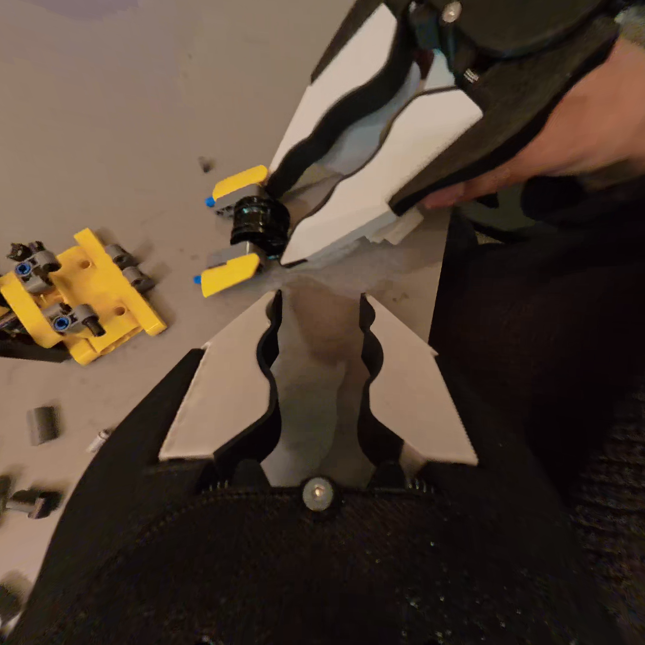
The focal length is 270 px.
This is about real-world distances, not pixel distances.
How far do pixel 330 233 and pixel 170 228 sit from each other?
3.90 inches

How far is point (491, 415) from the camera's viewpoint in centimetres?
7.3

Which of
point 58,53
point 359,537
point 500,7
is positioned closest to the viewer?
point 359,537

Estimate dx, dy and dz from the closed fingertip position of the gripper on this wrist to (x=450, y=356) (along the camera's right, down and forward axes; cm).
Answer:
(7.5, 3.4, 0.6)

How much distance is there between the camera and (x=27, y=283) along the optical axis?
0.120m

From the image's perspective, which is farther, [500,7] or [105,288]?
[105,288]

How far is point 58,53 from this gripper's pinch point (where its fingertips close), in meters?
0.238

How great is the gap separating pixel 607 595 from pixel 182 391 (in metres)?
0.152

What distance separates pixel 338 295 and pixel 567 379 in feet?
0.369

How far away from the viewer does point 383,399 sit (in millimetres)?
76

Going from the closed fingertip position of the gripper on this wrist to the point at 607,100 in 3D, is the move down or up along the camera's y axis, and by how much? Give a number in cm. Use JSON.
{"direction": "up", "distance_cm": 7.3}

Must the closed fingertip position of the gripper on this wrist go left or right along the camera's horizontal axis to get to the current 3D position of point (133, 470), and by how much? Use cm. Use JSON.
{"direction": "left", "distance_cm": 4.1}

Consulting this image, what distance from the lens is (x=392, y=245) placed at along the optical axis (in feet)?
0.557

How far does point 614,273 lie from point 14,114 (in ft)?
1.108

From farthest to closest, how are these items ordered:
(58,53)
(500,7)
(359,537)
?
(58,53), (500,7), (359,537)

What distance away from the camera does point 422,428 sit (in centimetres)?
6.9

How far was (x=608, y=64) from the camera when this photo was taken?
10.2 centimetres

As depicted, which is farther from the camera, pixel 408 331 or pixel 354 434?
pixel 354 434

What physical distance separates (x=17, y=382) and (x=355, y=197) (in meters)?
0.182

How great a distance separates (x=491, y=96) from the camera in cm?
9.0

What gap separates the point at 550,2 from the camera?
0.079 m

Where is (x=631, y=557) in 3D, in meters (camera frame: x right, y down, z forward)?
(0.100, 0.076, 0.088)

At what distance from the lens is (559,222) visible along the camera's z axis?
0.158m

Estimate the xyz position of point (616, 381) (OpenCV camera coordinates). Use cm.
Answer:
(11.2, 2.2, 10.3)

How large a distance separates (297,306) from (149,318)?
76mm

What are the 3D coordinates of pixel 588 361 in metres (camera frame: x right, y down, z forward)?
(0.111, 0.016, 0.113)
